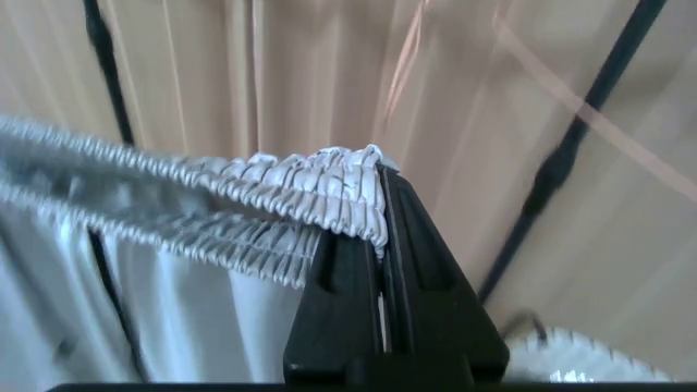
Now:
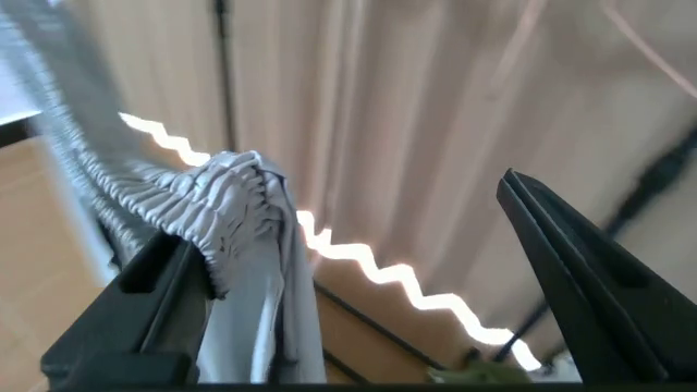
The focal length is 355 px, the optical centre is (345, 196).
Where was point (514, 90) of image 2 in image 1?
[422, 102]
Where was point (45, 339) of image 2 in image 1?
out of view
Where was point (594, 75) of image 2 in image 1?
[490, 84]
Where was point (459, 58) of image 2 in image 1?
[366, 73]
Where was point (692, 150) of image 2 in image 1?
[577, 147]
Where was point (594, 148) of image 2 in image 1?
[498, 151]
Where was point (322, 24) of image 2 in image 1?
[224, 45]
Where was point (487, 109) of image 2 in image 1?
[399, 121]
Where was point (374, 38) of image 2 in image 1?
[279, 57]
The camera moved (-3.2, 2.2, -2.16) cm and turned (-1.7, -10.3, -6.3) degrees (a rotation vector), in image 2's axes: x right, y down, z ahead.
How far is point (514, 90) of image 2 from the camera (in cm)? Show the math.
Match in image 1: (422, 102)
Lens distortion: small
With the camera's turn undone = (422, 102) rotated by (1.7, 10.3, 6.3) degrees = (505, 98)
Parallax in x = 505 - 514 = -9 px, too small to triangulate
Depth by eye ≈ 69.8 cm
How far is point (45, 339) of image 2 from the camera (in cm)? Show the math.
Match in image 1: out of view, so can't triangulate
Depth by eye ≈ 88.3 cm
